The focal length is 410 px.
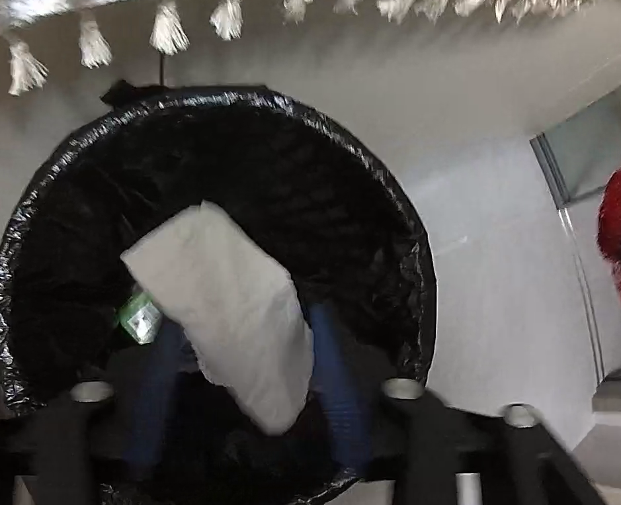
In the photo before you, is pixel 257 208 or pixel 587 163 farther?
pixel 587 163

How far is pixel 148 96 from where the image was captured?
8.69 inches

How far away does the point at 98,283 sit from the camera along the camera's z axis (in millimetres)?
328

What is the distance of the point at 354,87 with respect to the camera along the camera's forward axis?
12.93 inches

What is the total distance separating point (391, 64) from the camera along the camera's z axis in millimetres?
307

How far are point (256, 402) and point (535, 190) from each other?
1.39 metres

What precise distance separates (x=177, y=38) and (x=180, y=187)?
0.647 feet

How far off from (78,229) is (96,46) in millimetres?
169

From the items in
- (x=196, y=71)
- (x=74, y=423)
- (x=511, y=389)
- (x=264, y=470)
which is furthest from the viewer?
(x=511, y=389)

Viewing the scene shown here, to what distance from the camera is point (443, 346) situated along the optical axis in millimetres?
1010

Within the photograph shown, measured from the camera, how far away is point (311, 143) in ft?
0.89

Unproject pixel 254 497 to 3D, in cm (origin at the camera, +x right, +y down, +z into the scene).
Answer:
(-3.0, 16.0, 22.9)

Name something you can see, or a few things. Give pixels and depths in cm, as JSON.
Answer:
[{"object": "black bag", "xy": [381, 175], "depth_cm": 27.1}, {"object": "green carton", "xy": [137, 317], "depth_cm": 39.5}, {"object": "white tissue", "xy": [229, 300], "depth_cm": 11.6}]

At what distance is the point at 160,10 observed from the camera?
0.419ft

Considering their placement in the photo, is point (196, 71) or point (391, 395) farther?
point (196, 71)

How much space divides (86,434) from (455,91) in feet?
1.60

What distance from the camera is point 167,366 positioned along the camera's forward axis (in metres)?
0.09

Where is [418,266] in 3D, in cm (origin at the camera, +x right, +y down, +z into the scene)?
(7.5, 1.0, 27.3)
